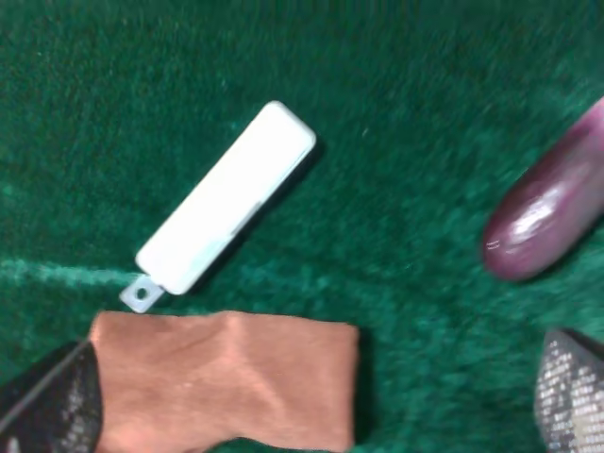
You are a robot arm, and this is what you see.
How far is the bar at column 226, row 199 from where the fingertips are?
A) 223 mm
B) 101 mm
A
